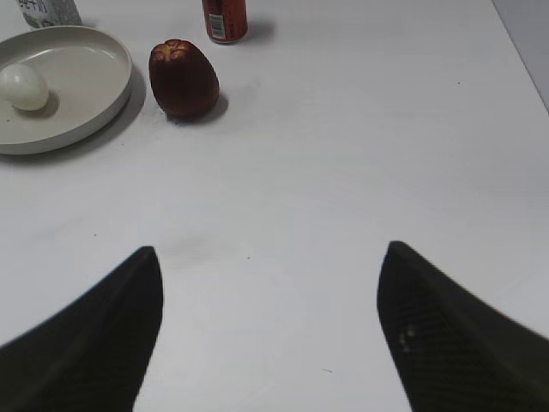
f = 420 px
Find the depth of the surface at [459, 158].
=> 379 mm
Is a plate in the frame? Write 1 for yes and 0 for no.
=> 1
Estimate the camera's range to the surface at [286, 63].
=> 490 mm
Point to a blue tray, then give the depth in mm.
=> blue tray not found
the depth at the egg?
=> 441 mm
